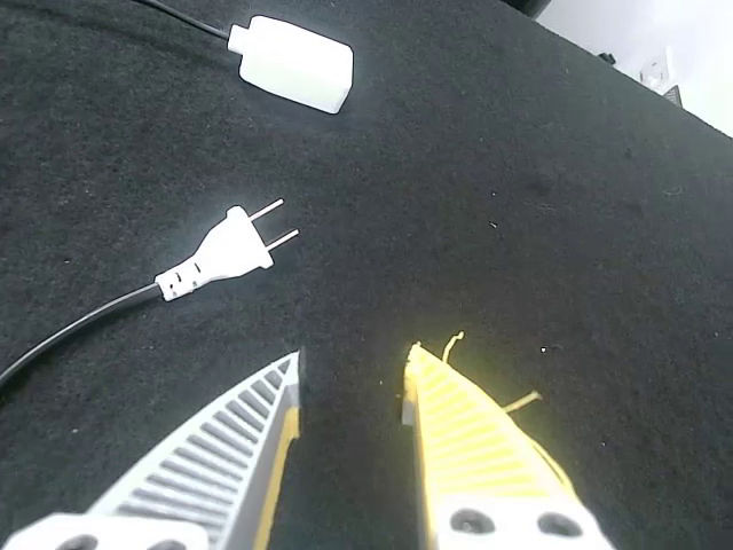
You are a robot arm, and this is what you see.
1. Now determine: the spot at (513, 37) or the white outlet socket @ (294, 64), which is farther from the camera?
It would be the spot at (513, 37).
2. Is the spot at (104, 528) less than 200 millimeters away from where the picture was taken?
Yep
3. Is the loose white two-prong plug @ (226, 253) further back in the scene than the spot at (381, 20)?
Nope
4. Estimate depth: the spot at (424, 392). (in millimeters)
Around 115 millimeters.
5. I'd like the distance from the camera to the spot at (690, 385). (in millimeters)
Somewhere near 257 millimeters.
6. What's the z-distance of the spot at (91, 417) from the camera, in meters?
Its depth is about 0.154 meters.
